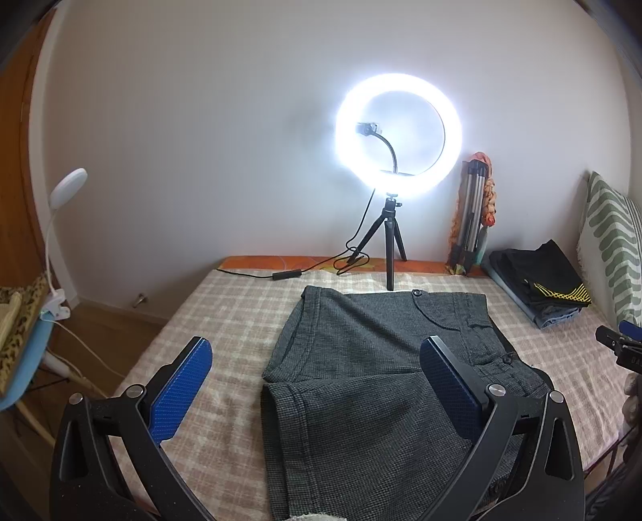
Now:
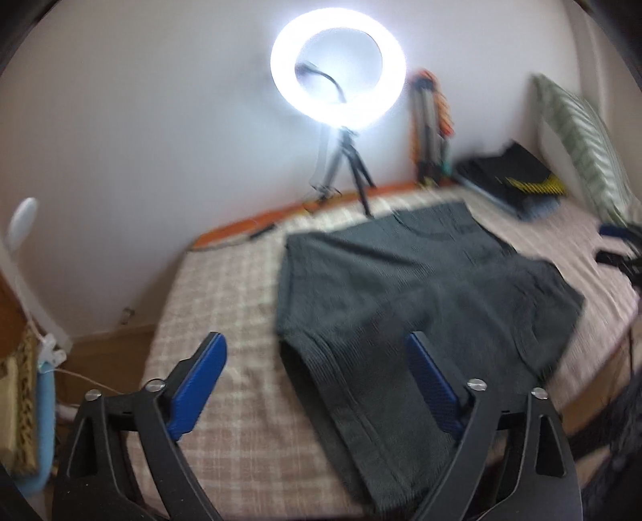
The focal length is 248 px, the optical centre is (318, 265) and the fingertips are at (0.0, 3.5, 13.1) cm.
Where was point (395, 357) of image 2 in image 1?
[361, 433]
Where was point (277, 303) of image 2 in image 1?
[275, 348]
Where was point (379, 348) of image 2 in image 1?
[349, 421]
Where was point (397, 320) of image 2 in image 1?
[376, 400]
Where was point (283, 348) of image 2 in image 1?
[264, 391]
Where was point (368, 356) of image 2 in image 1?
[337, 425]
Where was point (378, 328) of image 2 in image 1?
[355, 403]
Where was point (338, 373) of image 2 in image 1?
[303, 430]
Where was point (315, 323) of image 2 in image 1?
[301, 379]
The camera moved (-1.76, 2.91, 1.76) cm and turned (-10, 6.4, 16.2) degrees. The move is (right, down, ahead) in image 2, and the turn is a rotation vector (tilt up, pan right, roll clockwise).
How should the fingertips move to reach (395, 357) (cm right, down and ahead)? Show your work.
In image 1: (361, 433)
Lens distortion: too large to triangulate
Depth ≈ 24.9 cm
Right of the camera ≈ 8.5 cm
Down from the camera ≈ 10.1 cm
Offset = (right, down, depth) - fingertips = (8.5, 10.1, 24.9) - (0.0, 3.5, 13.1) = (8.5, 6.6, 11.8) cm
Between the fingers? no
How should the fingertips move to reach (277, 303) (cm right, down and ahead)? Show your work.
In image 1: (275, 348)
Lens distortion: too large to triangulate
Depth ≈ 34.5 cm
Right of the camera = (x - centre x) × depth / focal length = (277 - 318) × 34.5 / 248 = -5.7 cm
Down from the camera = (y - centre y) × depth / focal length = (303 - 265) × 34.5 / 248 = 5.3 cm
Offset = (right, down, depth) - fingertips = (-5.7, 5.3, 34.5) - (0.0, 3.5, 13.1) = (-5.7, 1.8, 21.4) cm
Between the fingers? no
